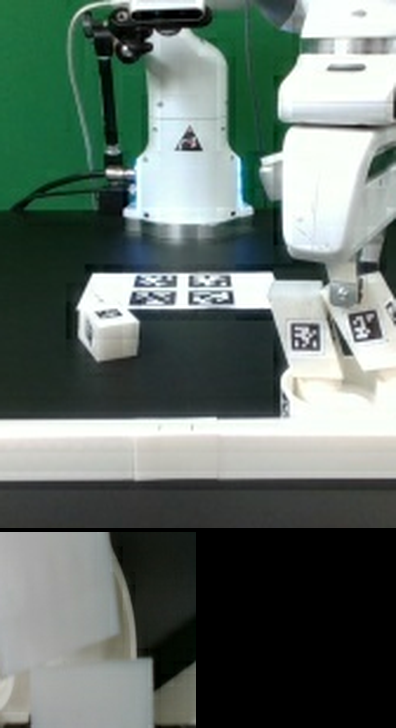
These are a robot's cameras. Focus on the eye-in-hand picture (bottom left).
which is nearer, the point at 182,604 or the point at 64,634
The point at 64,634.

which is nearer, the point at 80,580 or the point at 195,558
The point at 80,580.

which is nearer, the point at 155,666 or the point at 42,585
The point at 42,585.

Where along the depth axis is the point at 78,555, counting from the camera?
96 mm.

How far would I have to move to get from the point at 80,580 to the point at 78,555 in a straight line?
6 mm.

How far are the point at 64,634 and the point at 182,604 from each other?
96 mm.

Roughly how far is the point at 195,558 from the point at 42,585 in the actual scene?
106 mm.

